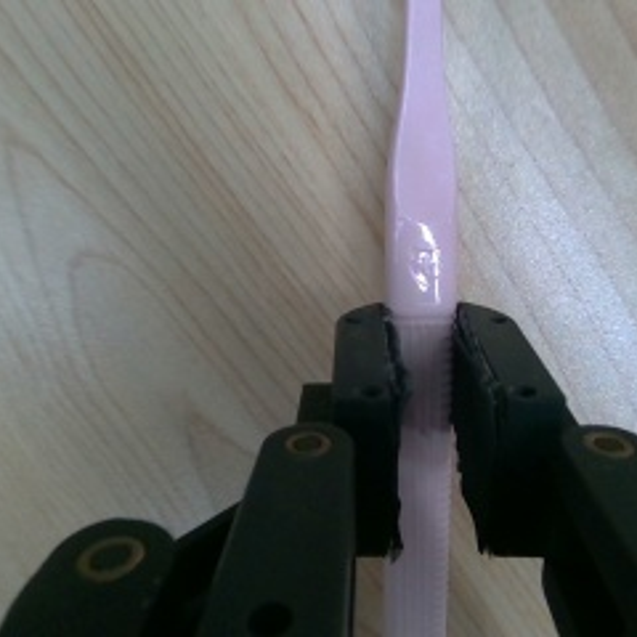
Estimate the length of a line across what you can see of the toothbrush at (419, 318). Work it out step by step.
True size ~ 1.0 cm
Endpoints: (391, 318), (452, 318)
Size in the image = 452 - 391 = 61 px
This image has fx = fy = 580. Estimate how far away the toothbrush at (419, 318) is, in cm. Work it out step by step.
Depth = focal length * true size / size in the image = 580 * 1.0 / 61 = 9.5 cm
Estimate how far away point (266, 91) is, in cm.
12.0
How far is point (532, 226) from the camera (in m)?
0.122
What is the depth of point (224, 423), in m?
0.128
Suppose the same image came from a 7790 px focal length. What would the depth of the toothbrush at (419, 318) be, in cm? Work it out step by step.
Depth = focal length * true size / size in the image = 7790 * 1.0 / 61 = 127.7 cm
